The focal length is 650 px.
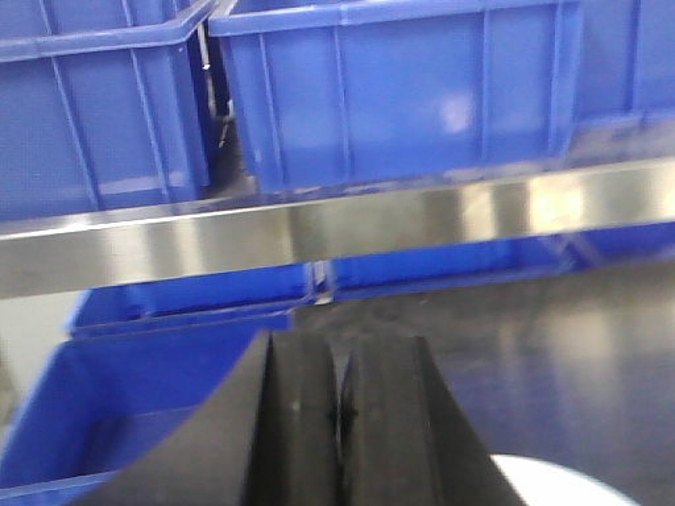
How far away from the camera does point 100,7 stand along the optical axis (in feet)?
1.790

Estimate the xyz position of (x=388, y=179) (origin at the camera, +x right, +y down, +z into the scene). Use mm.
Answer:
(48, -70, 619)

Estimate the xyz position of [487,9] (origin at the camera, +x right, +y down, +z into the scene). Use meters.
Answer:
(0.131, -0.214, 0.573)

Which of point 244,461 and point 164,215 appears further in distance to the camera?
point 164,215

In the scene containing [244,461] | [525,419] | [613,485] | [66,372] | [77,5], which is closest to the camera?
[244,461]

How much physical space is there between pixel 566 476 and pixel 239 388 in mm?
366

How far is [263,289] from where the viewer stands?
1.326 m

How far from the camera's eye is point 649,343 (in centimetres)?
52.1

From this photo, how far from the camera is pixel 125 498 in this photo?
68 millimetres

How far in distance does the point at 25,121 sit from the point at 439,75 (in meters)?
0.371

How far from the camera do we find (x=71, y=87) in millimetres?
556

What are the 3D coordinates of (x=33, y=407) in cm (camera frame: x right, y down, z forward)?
(-41.0, 20.9, 88.6)

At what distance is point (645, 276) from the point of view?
0.607 m

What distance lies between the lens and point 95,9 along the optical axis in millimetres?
546

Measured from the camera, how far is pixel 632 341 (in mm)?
524

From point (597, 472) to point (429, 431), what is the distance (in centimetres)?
37.6

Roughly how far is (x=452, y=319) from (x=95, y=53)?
38.0cm

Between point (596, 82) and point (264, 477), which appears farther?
point (596, 82)

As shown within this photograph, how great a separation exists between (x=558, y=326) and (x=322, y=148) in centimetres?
26.3

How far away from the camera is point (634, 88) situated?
72.1 cm

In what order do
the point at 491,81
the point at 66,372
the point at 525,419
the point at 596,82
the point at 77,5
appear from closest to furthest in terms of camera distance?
the point at 525,419 → the point at 77,5 → the point at 491,81 → the point at 596,82 → the point at 66,372

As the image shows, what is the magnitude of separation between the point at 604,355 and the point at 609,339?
0.071 feet
